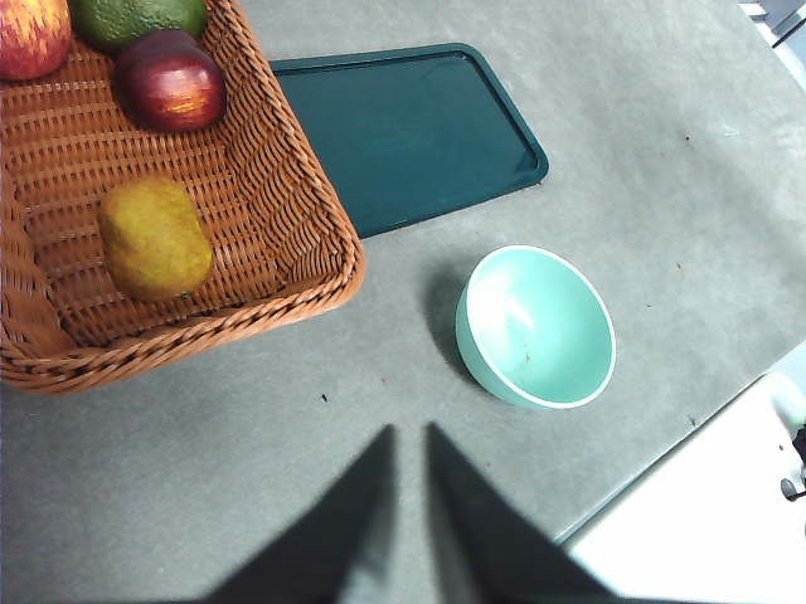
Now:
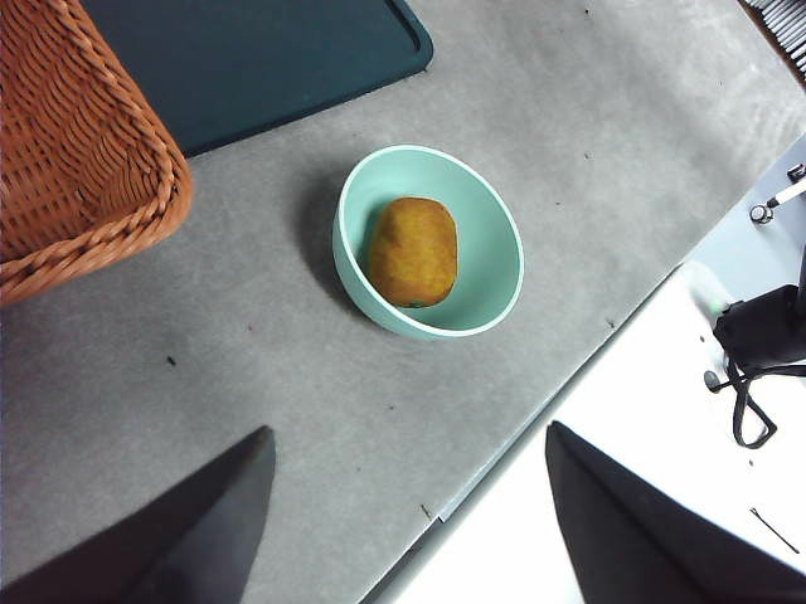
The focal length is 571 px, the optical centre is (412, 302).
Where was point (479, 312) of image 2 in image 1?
[572, 390]
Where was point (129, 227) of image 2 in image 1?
[321, 293]
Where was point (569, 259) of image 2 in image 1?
[656, 357]
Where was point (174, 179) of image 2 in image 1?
[354, 261]
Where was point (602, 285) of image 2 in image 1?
[686, 384]
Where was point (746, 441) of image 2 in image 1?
out of view
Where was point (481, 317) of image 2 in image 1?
[574, 395]
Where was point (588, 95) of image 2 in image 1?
[684, 212]
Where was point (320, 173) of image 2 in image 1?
[447, 260]
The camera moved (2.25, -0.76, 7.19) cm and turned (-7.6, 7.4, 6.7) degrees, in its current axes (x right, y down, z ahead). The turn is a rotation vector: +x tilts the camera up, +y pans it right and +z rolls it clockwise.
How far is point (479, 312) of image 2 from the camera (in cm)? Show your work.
Same point in image 1: (572, 390)
Lens distortion: small
Without the rotation = (572, 390) rotated by (7.6, -7.4, -6.7) degrees = (498, 298)
Shift in x = 498 − 479 = 19 px
Pixels from centre = 498 − 412 = 86 px
Depth = (focal length × move right − pixels from centre × move ahead) / shift = (571 × 2.25 − 86 × 7.19) / 19 = (1284.75 − 618.34) / 19 = 666.41 / 19 = 35.1 cm
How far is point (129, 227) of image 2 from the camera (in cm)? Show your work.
Same point in image 1: (321, 293)
Lens distortion: small
Without the rotation = (321, 293) rotated by (7.6, -7.4, -6.7) degrees = (237, 231)
Shift in x = 237 − 129 = 108 px
Pixels from centre = 237 − 412 = -175 px
Depth = (focal length × move right − pixels from centre × move ahead) / shift = (571 × 2.25 − (-175) × 7.19) / 108 = (1284.75 − (-1258.25)) / 108 = 2543 / 108 = 23.5 cm
